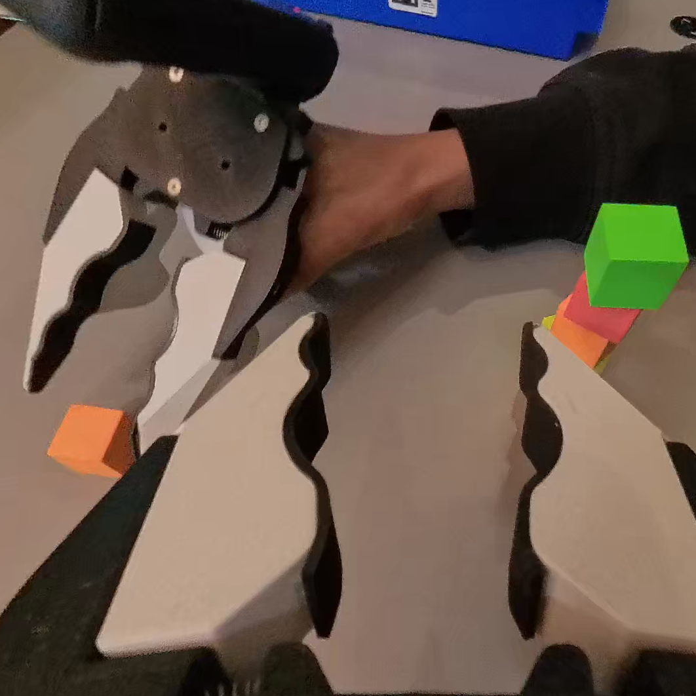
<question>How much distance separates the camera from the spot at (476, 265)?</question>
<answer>0.322m</answer>
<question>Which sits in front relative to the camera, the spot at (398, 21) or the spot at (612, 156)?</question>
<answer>the spot at (612, 156)</answer>
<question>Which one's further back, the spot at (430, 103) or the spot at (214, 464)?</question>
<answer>the spot at (430, 103)</answer>
